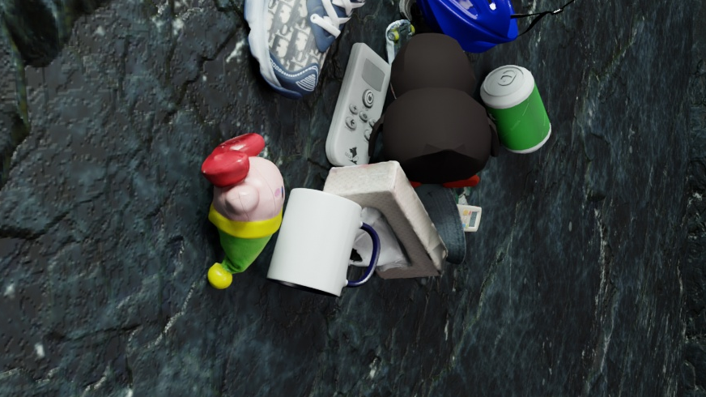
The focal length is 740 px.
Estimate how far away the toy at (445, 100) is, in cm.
89.5
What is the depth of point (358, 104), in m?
0.890
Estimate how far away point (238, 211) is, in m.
0.662
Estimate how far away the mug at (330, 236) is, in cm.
79.3
